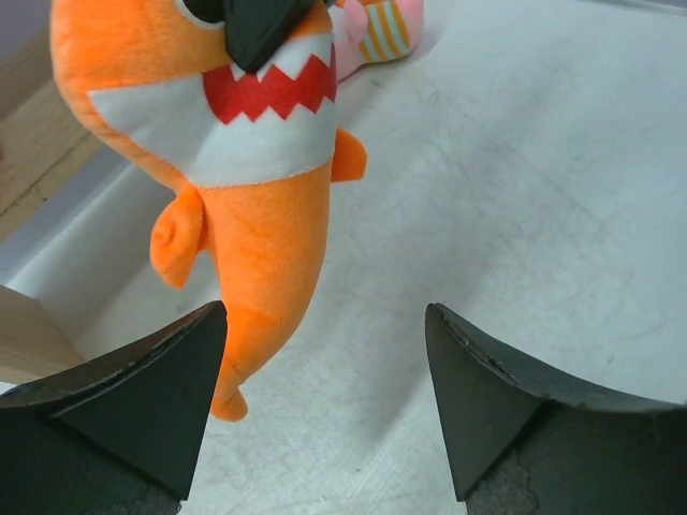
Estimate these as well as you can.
Input: Hey, which is nearer the camera, the spot at (x=656, y=63) or the spot at (x=189, y=167)?
Output: the spot at (x=189, y=167)
Input: Find the distance between the spot at (x=565, y=124) and the camera. Use centimetres.
Output: around 46.4 cm
Input: Estimate depth: the spot at (x=539, y=102). Use centimetres.
Output: around 48.7 cm
Input: Camera distance of the spot at (x=82, y=18), in centimetres?
Output: around 14.7 cm
Input: depth from camera for the spot at (x=568, y=86)
Use centimetres.
Output: around 48.6 cm
Input: Taking 2.8 cm as the threshold, is the spot at (x=663, y=479) beyond it from the camera?
Output: yes
